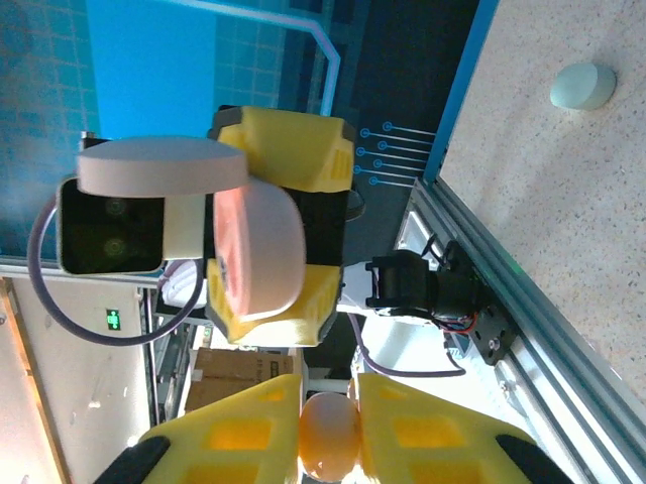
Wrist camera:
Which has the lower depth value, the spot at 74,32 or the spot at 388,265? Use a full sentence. Of the spot at 74,32 and the spot at 388,265, the lower depth value goes to the spot at 388,265.
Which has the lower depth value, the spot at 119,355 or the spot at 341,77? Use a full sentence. Of the spot at 119,355 and the spot at 341,77, the lower depth value goes to the spot at 341,77.
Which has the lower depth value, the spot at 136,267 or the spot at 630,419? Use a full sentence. Of the spot at 136,267 and the spot at 630,419, the lower depth value goes to the spot at 136,267.
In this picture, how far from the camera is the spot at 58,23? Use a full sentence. The estimated depth of the spot at 58,23 from the camera is 599 mm.
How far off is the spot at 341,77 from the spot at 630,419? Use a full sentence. The estimated distance from the spot at 341,77 to the spot at 630,419 is 608 mm.
